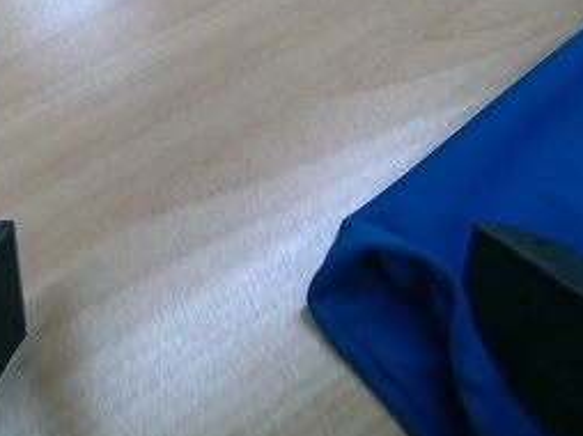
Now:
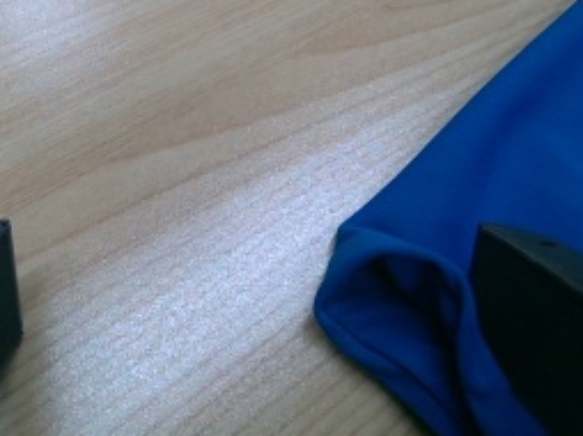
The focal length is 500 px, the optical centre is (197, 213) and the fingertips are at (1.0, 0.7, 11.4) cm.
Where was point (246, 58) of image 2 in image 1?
[276, 101]
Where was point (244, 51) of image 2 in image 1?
[274, 93]
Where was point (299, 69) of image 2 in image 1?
[331, 111]
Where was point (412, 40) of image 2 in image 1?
[453, 73]
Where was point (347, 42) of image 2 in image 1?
[383, 79]
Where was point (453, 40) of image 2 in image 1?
[499, 71]
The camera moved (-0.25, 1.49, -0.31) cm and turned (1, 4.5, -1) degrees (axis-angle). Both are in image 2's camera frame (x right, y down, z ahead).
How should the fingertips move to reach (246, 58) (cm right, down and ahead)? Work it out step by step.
Same point in image 1: (276, 101)
Lens distortion: small
Without the rotation = (276, 101) rotated by (-1, -4.5, 1) degrees = (238, 112)
Shift in y = 112 - 58 = 54 px
Pixels from centre = 112 - 213 = -101 px
Depth = (focal length * move down - pixels from centre * move ahead) / shift = (500 * 1.49 - (-101) * (-0.31)) / 54 = (745 - 31.31) / 54 = 713.69 / 54 = 13.2 cm
Right of the camera = (x - centre x) * depth / focal length = (246 - 197) * 13.2 / 500 = 1.3 cm
Down from the camera = (y - centre y) * depth / focal length = (58 - 213) * 13.2 / 500 = -4.1 cm
From the fingertips = (right, down, depth) - fingertips = (1.3, -4.1, 13.2) - (1.0, 0.7, 11.4) = (0.3, -4.8, 1.8) cm
Would closing now pinch that exact spot? no
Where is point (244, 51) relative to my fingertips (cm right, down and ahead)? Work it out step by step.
Same point in image 1: (274, 93)
Lens distortion: small
Without the rotation = (274, 93) rotated by (-1, -4.5, 1) degrees = (236, 104)
Shift in y = 104 - 51 = 53 px
Pixels from centre = 104 - 213 = -109 px
Depth = (focal length * move down - pixels from centre * move ahead) / shift = (500 * 1.49 - (-109) * (-0.31)) / 53 = (745 - 33.79) / 53 = 711.21 / 53 = 13.4 cm
Right of the camera = (x - centre x) * depth / focal length = (244 - 197) * 13.4 / 500 = 1.3 cm
Down from the camera = (y - centre y) * depth / focal length = (51 - 213) * 13.4 / 500 = -4.3 cm
From the fingertips = (right, down, depth) - fingertips = (1.3, -4.3, 13.4) - (1.0, 0.7, 11.4) = (0.3, -5.0, 2.0) cm
Would closing now pinch that exact spot? no
